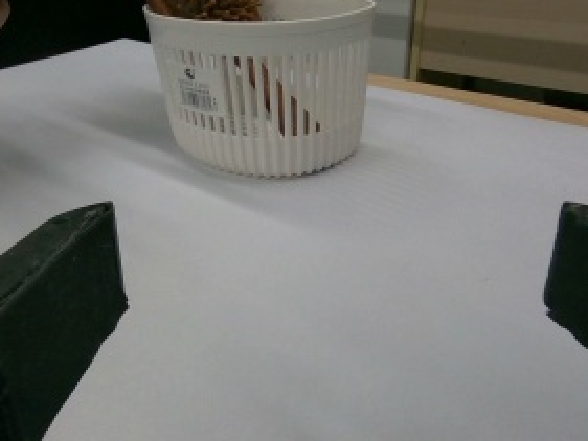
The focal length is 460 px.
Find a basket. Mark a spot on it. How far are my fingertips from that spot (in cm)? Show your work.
Where the fingertips would meet: pixel (327, 216), depth ≈ 11.2 cm
Basket: pixel (268, 97), depth ≈ 27.9 cm
Ahead = object depth − fingertip depth = 27.9 − 11.2 = 16.7 cm
Right of the fingertips ≈ -2.3 cm
Down from the fingertips ≈ -6.3 cm
Total distance = √(ahead² + right² + down²) = √(16.7² + (-2.3)² + (-6.3)²) = 18.0 cm
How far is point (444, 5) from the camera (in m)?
1.363
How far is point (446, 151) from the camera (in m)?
0.335
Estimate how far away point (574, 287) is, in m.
0.086
